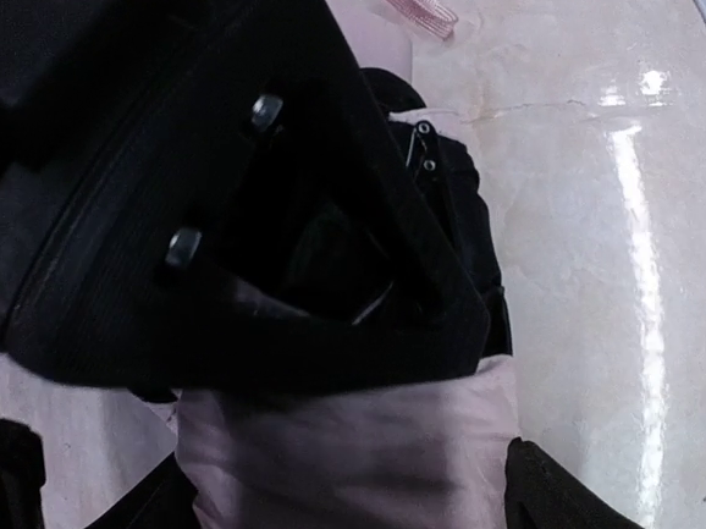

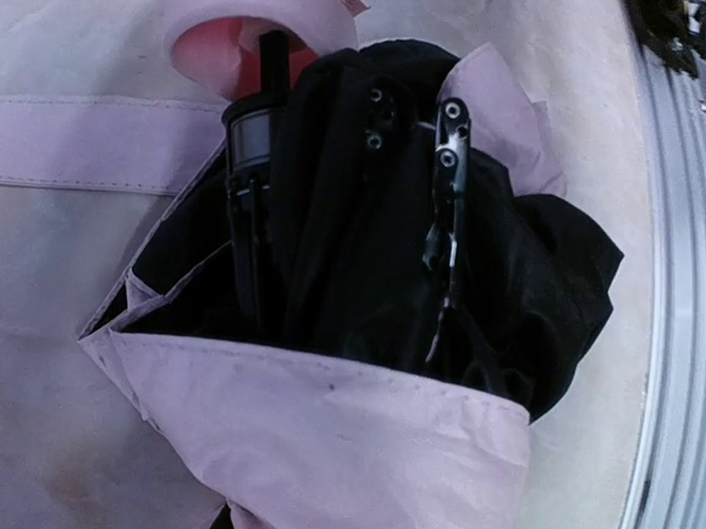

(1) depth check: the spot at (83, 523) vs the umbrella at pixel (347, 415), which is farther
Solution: spot at (83, 523)
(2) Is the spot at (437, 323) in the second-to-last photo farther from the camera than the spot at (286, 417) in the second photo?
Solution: Yep.
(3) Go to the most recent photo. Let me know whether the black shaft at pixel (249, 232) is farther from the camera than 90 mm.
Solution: Nope.
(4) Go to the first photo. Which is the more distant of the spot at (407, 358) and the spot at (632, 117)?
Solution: spot at (632, 117)
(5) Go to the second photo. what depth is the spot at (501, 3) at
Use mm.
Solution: 157
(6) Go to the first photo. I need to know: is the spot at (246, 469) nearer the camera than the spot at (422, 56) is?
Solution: Yep.
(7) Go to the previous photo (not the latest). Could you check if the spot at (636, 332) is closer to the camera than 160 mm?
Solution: Yep.
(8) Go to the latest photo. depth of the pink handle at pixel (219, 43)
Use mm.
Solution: 70
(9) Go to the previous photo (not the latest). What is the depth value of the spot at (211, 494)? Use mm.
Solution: 80
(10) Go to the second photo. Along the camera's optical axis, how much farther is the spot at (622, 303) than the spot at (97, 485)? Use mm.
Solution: 64
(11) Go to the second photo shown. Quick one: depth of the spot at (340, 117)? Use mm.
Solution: 63
